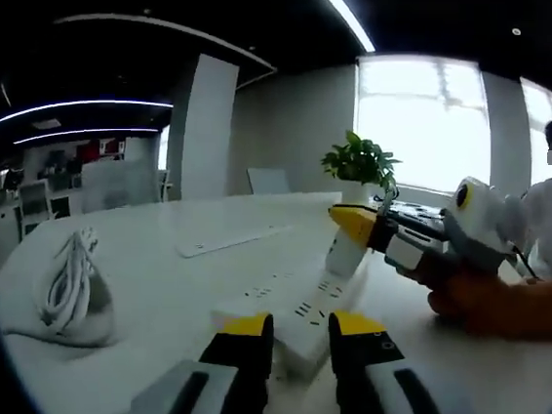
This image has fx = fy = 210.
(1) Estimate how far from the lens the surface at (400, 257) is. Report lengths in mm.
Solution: I'd say 144 millimetres.
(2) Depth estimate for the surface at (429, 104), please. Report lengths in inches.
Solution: That's 66.3 inches.
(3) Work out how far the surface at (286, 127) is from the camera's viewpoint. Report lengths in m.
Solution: 2.886 metres, roughly.
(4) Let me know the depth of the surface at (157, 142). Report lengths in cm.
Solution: About 446.3 centimetres.
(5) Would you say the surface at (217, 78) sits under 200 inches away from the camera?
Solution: Yes
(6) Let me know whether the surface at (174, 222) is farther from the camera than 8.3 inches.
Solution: Yes
